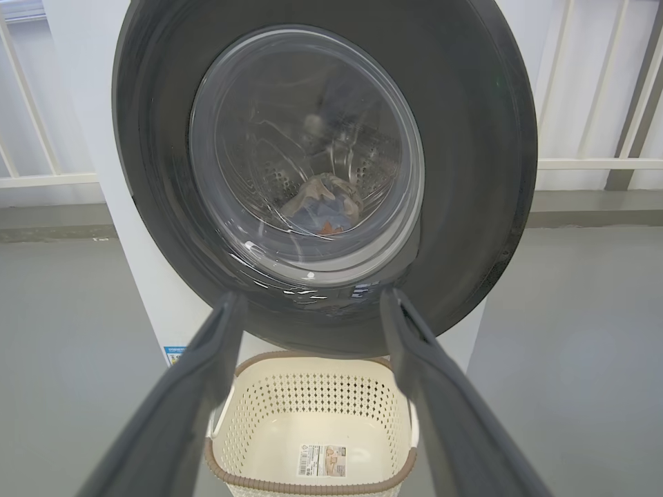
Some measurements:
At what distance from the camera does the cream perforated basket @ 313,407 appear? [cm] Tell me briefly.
In camera coordinates, the cream perforated basket @ 313,407 has a depth of 60.8 cm.
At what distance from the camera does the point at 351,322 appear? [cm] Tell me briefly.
In camera coordinates, the point at 351,322 has a depth of 40.8 cm.
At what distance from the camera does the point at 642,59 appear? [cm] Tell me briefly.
In camera coordinates, the point at 642,59 has a depth of 116.3 cm.
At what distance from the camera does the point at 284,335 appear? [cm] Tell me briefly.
In camera coordinates, the point at 284,335 has a depth of 44.5 cm.
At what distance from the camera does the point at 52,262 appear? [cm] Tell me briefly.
In camera coordinates, the point at 52,262 has a depth of 112.3 cm.
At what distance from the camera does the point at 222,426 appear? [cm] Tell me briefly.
In camera coordinates, the point at 222,426 has a depth of 47.4 cm.
